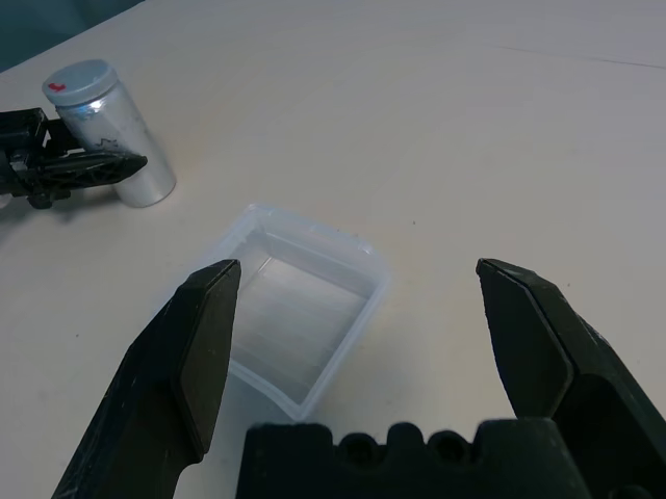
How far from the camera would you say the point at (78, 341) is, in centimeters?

roughly 27.6 cm

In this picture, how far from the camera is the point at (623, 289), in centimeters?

roughly 24.3 cm

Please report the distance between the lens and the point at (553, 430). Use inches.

roughly 2.4 in

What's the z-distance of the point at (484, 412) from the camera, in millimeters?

roughly 209 mm

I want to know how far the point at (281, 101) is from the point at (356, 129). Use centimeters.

roughly 11.2 cm

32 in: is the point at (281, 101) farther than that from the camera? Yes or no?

no

